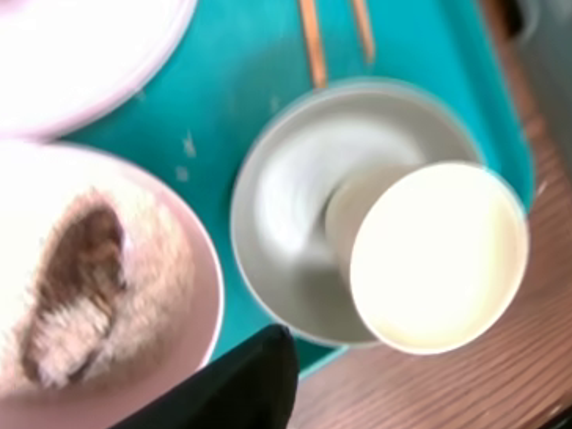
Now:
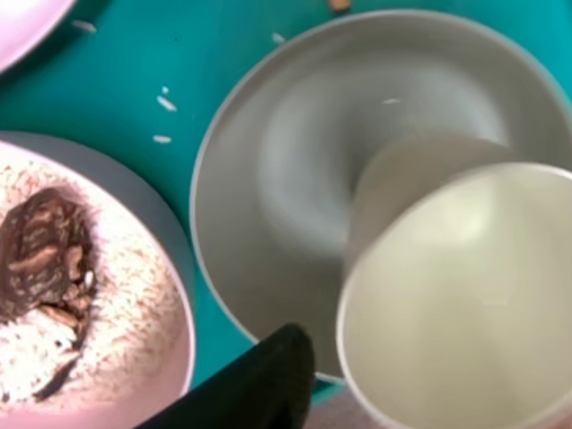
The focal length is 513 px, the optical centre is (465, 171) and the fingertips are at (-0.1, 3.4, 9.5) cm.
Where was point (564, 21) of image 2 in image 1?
[466, 99]
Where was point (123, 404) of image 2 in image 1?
[134, 388]
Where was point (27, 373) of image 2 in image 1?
[68, 355]
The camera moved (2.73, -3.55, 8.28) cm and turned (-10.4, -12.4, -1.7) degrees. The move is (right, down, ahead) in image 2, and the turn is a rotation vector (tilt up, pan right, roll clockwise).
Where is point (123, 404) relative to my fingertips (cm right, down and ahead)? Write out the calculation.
Same point in image 1: (134, 388)
Lens distortion: small
Corrected for the turn = (134, 388) rotated by (10.4, 12.4, 1.7) degrees = (282, 262)
Parallax in x = 282 - 123 = 159 px
Pixels from centre = 282 - 465 = -183 px
Depth = (focal length · move right - pixels from centre · move ahead) / parallax = (513 · 2.73 - (-183) · 8.28) / 159 = (1400.49 - (-1515.24)) / 159 = 2915.73 / 159 = 18.3 cm
Right of the camera ≈ -12.4 cm
Down from the camera ≈ 8.5 cm
From the fingertips = (right, down, depth) - fingertips = (-12.4, 8.5, 18.3) - (-0.1, 3.4, 9.5) = (-12.3, 5.1, 8.8) cm
Between the fingers? no
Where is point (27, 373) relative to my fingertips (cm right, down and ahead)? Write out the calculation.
Same point in image 1: (68, 355)
Lens distortion: small
Corrected for the turn = (68, 355) rotated by (10.4, 12.4, 1.7) degrees = (231, 231)
Parallax in x = 231 - 27 = 204 px
Pixels from centre = 231 - 465 = -234 px
Depth = (focal length · move right - pixels from centre · move ahead) / parallax = (513 · 2.73 - (-234) · 8.28) / 204 = (1400.49 - (-1937.52)) / 204 = 3338.01 / 204 = 16.4 cm
Right of the camera ≈ -14.2 cm
Down from the camera ≈ 6.5 cm
From the fingertips = (right, down, depth) - fingertips = (-14.2, 6.5, 16.4) - (-0.1, 3.4, 9.5) = (-14.1, 3.1, 6.9) cm
Between the fingers? no
